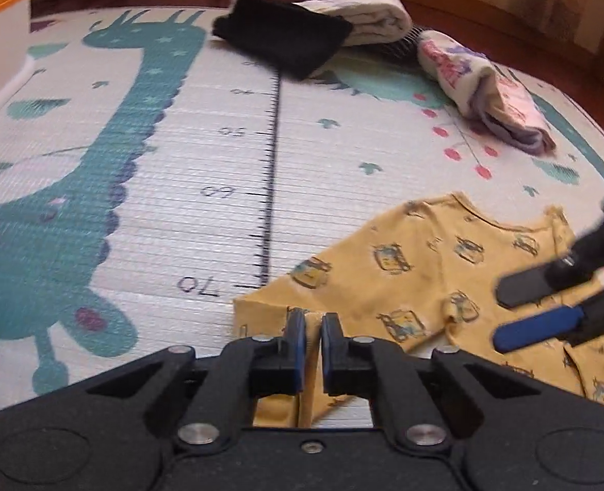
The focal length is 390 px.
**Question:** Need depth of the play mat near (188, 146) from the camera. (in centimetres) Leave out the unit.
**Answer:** 37.6

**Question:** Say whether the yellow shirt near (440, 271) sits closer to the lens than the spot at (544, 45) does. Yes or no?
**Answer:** Yes.

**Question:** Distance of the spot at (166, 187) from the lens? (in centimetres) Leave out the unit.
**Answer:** 33.1

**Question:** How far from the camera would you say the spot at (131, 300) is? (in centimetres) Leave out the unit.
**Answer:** 25.0

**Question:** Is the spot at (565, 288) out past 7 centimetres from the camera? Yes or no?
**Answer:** Yes.

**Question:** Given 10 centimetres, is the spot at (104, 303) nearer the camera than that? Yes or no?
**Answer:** No.

